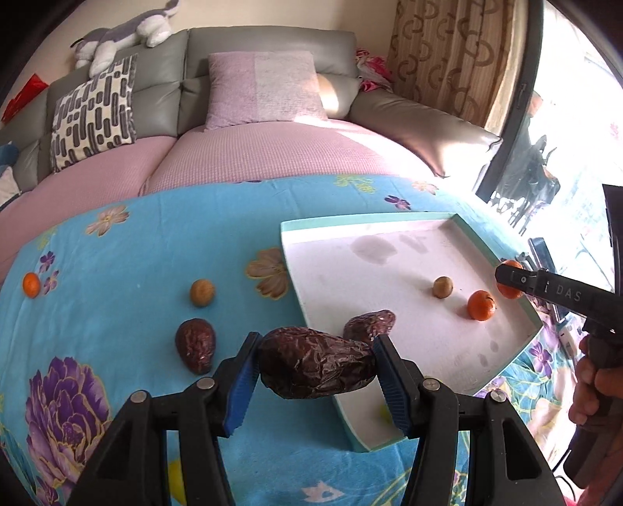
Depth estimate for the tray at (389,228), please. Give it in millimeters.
~315 mm
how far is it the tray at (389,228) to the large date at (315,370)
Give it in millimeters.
~267 mm
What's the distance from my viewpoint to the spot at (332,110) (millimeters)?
~804 mm
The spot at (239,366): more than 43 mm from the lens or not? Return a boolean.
true
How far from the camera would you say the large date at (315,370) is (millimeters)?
~90 mm
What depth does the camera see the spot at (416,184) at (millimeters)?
~458 mm
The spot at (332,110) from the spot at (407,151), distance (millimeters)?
~419 mm
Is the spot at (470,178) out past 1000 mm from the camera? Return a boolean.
false
